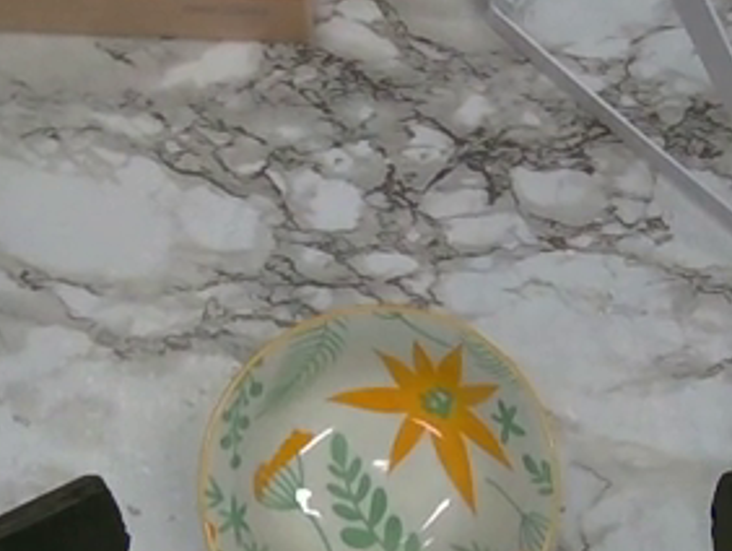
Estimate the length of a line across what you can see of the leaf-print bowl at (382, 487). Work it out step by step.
Physical size ≈ 12.1 cm
Edge pixels: (198, 489), (559, 489)
Apparent size = 559 - 198 = 361 px
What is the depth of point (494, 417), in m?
0.366
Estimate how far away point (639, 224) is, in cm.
41.6
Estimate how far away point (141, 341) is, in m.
0.390
